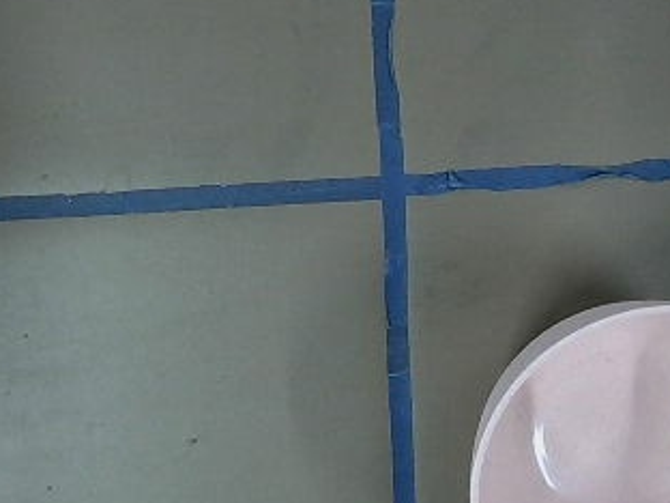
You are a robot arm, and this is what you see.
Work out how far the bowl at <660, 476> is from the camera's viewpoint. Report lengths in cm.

45 cm.

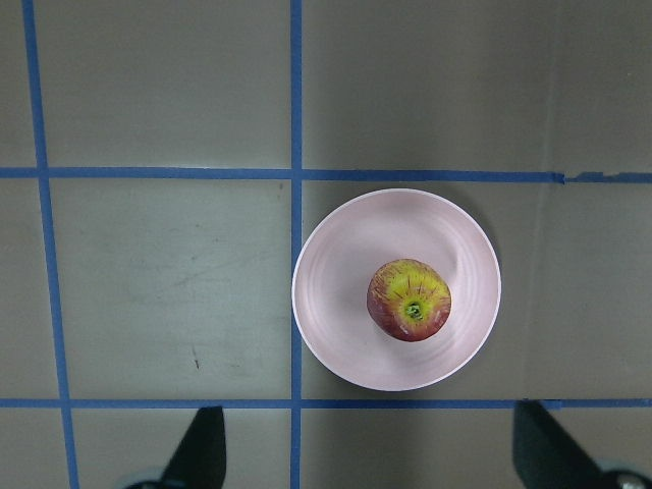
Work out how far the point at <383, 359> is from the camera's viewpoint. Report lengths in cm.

48 cm.

